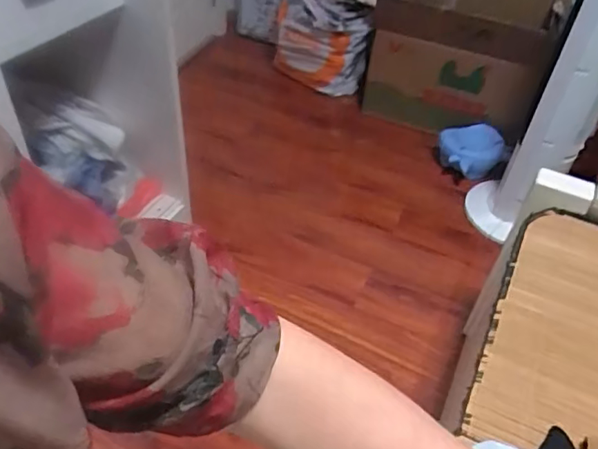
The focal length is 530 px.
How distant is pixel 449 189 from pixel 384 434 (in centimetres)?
141.5

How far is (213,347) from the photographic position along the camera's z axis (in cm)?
28.7

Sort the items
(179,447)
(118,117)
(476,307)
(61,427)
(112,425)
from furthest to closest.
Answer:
(118,117), (476,307), (179,447), (112,425), (61,427)

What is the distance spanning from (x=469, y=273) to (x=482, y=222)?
18.6cm

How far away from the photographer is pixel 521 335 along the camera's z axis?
2.562 ft

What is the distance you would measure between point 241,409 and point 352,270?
3.644ft

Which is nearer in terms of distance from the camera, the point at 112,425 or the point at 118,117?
the point at 112,425

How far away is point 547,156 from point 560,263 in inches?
22.33

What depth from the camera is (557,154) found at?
4.380 ft

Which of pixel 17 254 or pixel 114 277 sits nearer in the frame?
pixel 17 254

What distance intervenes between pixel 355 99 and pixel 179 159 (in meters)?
0.83

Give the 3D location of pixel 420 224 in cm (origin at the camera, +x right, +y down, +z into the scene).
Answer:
(35.0, 0.1, 152.8)

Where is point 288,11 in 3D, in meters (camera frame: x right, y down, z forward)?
(-0.036, -0.764, 1.907)

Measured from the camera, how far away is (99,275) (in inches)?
9.74

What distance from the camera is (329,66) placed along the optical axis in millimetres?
1895

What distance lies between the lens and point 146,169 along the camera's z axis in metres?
1.35

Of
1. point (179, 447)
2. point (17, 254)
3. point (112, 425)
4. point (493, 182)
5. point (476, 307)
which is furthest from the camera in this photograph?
point (493, 182)

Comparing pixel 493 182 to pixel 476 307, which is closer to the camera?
pixel 476 307

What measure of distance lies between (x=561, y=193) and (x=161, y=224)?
0.81 metres

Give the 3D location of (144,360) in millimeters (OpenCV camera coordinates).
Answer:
(-74, 65, 255)

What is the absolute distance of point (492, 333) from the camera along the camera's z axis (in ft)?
2.51

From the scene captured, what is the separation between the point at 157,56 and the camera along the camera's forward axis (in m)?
1.21

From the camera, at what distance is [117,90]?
1291 mm
